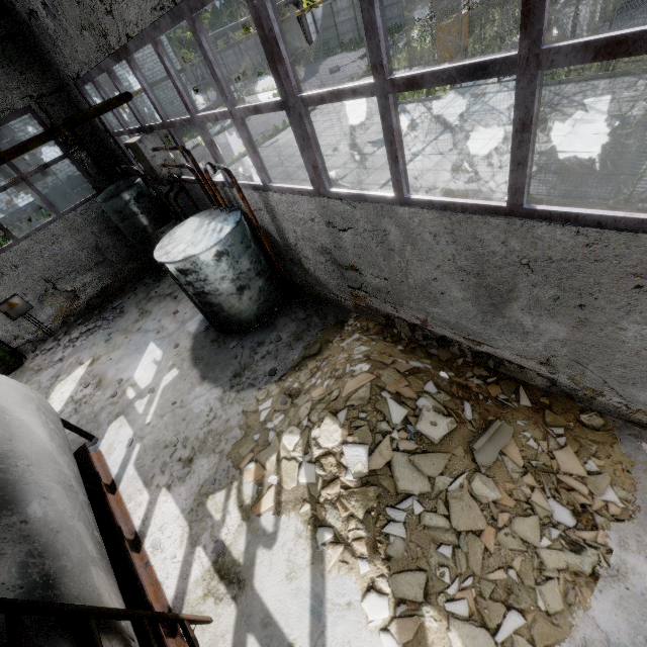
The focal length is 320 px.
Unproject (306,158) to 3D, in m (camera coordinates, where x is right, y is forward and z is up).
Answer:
(-0.23, 4.49, 2.30)

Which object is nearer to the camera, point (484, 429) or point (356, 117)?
point (484, 429)

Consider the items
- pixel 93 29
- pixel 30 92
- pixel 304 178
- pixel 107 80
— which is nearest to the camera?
pixel 93 29

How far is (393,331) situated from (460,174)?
6110 mm

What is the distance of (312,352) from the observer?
633 centimetres

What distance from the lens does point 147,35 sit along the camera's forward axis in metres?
4.96

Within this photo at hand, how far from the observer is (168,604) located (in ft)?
13.7

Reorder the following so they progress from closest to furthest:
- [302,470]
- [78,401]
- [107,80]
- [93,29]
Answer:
[302,470] → [93,29] → [78,401] → [107,80]

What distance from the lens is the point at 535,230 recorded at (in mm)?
3047

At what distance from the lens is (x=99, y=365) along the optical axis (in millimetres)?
8461

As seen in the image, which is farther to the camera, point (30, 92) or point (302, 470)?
point (30, 92)

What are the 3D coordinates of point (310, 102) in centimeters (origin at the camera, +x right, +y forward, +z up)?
(-15, 379, 259)

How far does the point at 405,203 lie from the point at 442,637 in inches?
181

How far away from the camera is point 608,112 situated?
9.00 meters

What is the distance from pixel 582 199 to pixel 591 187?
0.50 meters

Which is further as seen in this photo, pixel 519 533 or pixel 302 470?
pixel 302 470

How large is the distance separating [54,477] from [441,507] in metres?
4.50

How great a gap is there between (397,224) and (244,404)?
4.14 metres

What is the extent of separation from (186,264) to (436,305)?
4.54 m

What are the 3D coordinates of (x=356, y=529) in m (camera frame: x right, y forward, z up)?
(0.39, 3.87, -2.46)

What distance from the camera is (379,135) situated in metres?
13.4

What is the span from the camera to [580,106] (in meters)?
9.72

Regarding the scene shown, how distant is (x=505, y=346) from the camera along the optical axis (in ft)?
14.4
